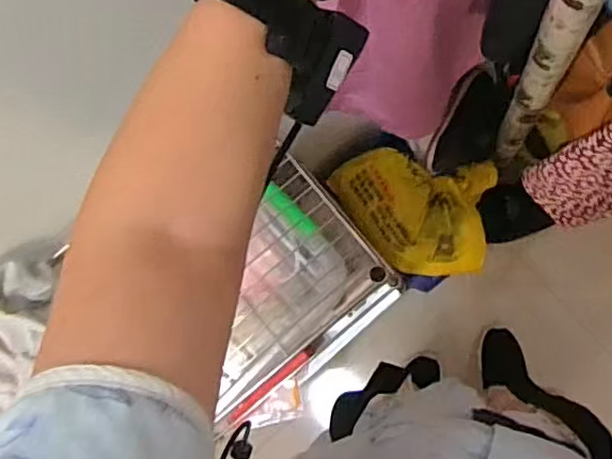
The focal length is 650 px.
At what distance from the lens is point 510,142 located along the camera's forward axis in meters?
1.106

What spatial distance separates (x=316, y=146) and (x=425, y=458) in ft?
2.549

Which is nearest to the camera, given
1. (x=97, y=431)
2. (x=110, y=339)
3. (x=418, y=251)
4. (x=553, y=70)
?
(x=97, y=431)

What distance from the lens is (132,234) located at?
11.92 inches

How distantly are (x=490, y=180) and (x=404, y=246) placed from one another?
23.9cm

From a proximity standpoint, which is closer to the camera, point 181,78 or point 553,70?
point 181,78

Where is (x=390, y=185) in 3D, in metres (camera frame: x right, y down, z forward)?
(0.147, -0.077, 1.106)

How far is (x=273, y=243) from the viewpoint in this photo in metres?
0.729

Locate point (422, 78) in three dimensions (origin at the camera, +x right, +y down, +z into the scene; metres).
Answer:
(0.147, -0.191, 0.795)

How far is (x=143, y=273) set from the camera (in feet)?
0.981

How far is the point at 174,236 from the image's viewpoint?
312 mm

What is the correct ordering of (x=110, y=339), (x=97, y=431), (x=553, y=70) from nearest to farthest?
(x=97, y=431) → (x=110, y=339) → (x=553, y=70)

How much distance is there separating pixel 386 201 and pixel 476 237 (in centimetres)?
16.8

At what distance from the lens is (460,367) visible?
1296mm

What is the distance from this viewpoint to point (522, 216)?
129.4 centimetres

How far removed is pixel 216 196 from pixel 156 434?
117 mm

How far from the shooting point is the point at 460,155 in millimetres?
1198

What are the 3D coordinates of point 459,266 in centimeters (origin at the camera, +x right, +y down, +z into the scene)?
(26.3, 6.2, 108.3)

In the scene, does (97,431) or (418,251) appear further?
(418,251)

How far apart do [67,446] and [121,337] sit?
5.4cm

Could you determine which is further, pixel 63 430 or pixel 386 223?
pixel 386 223

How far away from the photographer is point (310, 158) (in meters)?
1.100

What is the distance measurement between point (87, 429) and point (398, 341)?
145.7 cm
